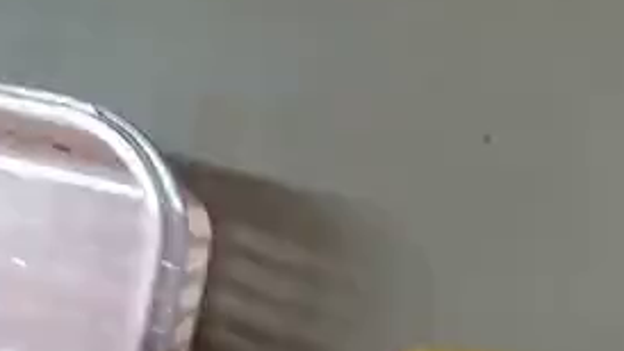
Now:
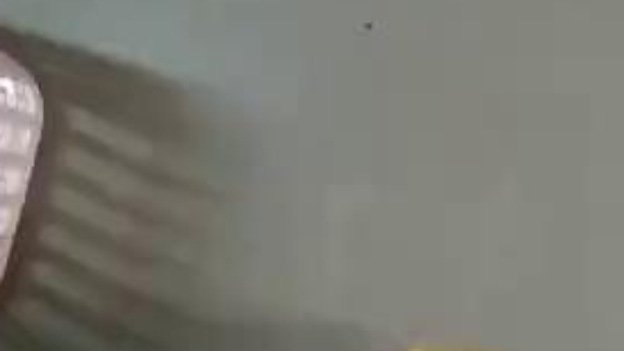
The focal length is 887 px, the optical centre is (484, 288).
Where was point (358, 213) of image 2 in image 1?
[485, 299]
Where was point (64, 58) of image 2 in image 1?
[226, 182]
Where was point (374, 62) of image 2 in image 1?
[491, 170]
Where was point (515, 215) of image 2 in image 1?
[619, 293]
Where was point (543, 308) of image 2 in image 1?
out of view
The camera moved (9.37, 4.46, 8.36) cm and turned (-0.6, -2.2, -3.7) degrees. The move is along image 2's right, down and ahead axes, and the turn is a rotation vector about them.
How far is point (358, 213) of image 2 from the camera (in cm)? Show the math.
Same point in image 1: (485, 299)
Lens distortion: small
Corrected for the turn = (485, 299) rotated by (0.6, 2.2, 3.7) degrees = (519, 291)
Disparity in x = 519 − 358 = 161 px
Pixels from centre = 519 − 484 = 35 px
Depth = (focal length × move right − pixels from centre × move ahead) / disparity = (887 × 9.37 − 35 × 8.36) / 161 = (8311.19 − 292.6) / 161 = 8018.59 / 161 = 49.8 cm
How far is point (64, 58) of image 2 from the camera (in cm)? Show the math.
Same point in image 1: (226, 182)
Lens distortion: small
Corrected for the turn = (226, 182) rotated by (0.6, 2.2, 3.7) degrees = (270, 158)
Disparity in x = 270 − 64 = 206 px
Pixels from centre = 270 − 484 = -214 px
Depth = (focal length × move right − pixels from centre × move ahead) / disparity = (887 × 9.37 − (-214) × 8.36) / 206 = (8311.19 − (-1789.04)) / 206 = 10100.23 / 206 = 49.0 cm
